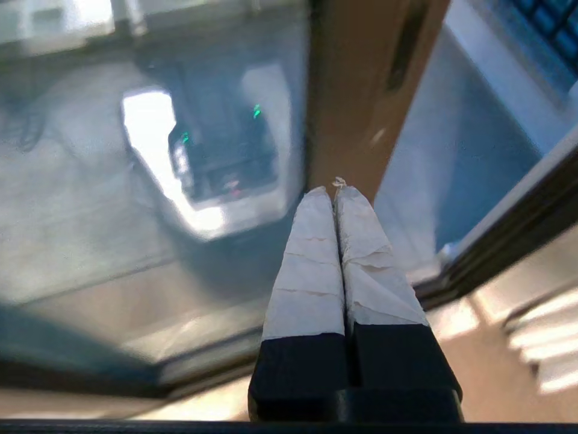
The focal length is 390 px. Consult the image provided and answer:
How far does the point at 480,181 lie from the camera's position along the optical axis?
4.864 feet

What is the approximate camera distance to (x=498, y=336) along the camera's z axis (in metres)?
1.237

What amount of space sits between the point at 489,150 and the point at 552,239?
78.5 cm

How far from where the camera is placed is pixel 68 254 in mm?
1331

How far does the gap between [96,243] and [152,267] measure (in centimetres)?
21.8

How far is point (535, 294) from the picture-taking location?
3.238 ft

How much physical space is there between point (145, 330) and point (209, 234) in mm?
367

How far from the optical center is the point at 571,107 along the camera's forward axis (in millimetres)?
1318

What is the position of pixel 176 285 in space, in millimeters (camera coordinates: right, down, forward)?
(-373, 227, 1297)

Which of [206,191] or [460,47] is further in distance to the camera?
[460,47]

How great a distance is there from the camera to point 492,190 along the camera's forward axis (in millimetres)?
1467

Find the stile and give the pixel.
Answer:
[351,108]

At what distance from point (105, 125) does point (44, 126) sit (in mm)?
232

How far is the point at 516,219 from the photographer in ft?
3.009

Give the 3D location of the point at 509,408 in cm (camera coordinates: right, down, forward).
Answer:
(62.5, 54.3, 108.0)

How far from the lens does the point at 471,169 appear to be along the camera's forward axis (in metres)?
1.505

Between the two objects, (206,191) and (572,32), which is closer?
(206,191)

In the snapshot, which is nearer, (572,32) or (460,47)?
(572,32)
